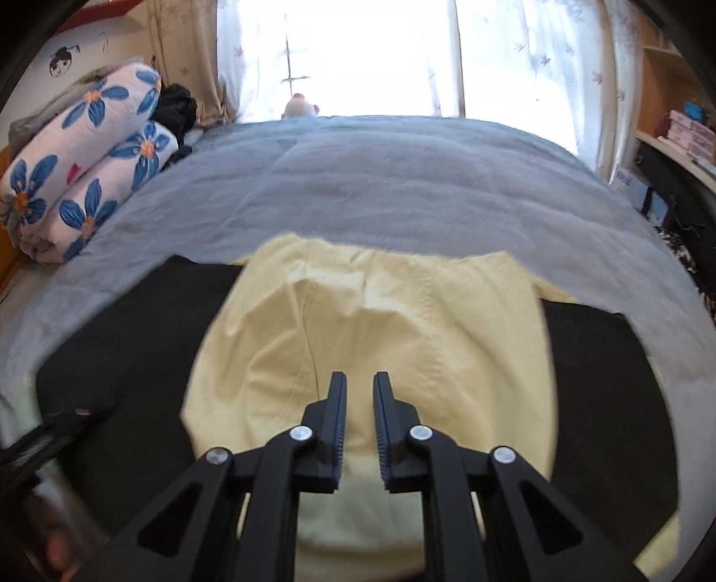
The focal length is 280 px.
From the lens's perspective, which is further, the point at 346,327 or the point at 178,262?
the point at 178,262

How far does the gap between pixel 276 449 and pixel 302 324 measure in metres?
0.10

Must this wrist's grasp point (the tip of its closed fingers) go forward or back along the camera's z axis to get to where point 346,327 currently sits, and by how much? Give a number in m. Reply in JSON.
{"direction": "forward", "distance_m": 0.034}

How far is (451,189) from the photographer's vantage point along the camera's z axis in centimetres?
40.5

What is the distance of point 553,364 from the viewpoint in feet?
0.57

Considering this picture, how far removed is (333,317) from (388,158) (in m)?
0.46

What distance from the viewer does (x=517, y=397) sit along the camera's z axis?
0.475 feet

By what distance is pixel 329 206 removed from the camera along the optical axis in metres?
0.38

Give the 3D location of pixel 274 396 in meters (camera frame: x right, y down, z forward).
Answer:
(-0.050, 0.053, 0.151)

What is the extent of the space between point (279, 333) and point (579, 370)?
23.4 cm

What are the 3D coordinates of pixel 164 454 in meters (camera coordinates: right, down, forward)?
(-0.138, 0.104, 0.137)

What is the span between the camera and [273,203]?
1.325 feet

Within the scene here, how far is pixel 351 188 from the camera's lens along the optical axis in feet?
1.36

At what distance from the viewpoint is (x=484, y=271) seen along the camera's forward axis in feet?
0.73

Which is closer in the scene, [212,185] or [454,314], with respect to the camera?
[454,314]

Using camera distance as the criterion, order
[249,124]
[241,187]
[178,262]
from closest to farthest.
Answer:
1. [178,262]
2. [241,187]
3. [249,124]

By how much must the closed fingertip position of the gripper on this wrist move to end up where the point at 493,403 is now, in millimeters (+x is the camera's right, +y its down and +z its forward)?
(81, 22, 16)

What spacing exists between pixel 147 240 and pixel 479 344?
1.725 ft

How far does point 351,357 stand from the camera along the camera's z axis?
6.22 inches

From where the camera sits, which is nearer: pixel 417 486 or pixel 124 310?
pixel 417 486

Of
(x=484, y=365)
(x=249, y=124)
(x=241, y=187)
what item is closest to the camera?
(x=484, y=365)

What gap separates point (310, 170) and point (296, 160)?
92 mm

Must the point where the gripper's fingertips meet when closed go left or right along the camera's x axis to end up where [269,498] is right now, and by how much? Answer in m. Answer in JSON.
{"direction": "left", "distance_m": 0.022}

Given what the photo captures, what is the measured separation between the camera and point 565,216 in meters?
0.37

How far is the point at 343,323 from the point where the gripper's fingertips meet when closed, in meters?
0.04

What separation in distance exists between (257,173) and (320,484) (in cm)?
59.5

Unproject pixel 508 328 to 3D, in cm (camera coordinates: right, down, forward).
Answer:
(11.1, 1.6, 18.1)
